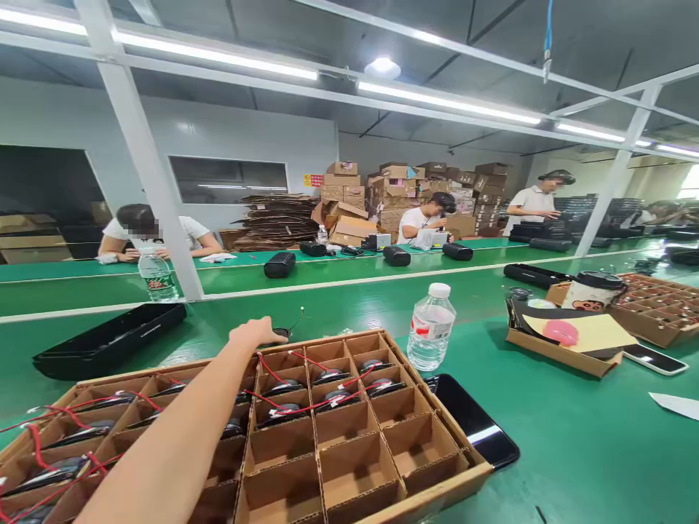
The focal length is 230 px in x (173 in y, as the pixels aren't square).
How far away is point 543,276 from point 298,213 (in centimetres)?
336.6

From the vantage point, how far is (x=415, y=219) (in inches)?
78.04

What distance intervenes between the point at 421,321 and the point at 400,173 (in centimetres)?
371.1

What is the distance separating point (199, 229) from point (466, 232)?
497.1cm

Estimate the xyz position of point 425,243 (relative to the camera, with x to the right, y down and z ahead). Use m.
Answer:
(0.516, -0.167, 1.492)

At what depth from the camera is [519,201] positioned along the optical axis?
6.919 ft

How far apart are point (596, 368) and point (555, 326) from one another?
109 mm

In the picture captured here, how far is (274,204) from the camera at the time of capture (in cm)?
361.4

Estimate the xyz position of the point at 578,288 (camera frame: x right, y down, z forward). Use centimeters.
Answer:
(57.8, 8.9, 52.4)

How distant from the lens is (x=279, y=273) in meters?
0.986

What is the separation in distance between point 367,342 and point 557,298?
0.675m

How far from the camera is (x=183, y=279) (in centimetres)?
76.5

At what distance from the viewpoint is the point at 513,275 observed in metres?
0.932

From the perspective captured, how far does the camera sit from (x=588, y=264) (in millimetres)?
1439

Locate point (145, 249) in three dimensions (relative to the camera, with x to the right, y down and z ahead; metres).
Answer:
(-0.613, -0.050, 0.743)

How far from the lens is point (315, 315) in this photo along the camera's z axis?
64.6 centimetres

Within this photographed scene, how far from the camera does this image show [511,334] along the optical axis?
1.551ft
